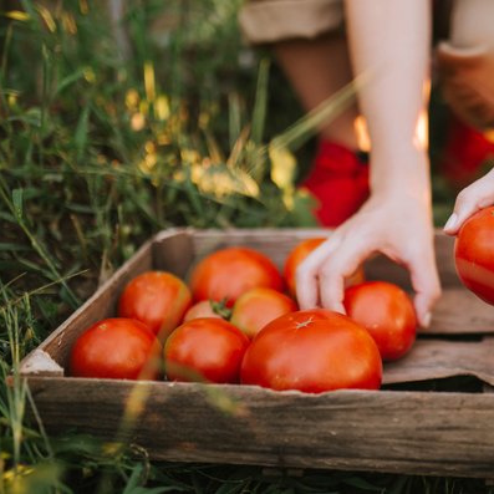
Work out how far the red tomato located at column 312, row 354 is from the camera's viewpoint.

Approximately 0.761 meters.

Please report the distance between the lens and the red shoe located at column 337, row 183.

The depth is 1.146 meters.

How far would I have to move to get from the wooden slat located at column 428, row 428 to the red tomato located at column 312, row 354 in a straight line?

Approximately 0.093 meters.

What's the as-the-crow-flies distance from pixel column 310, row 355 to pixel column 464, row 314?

approx 0.232 meters

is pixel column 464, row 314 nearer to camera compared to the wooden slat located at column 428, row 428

nope

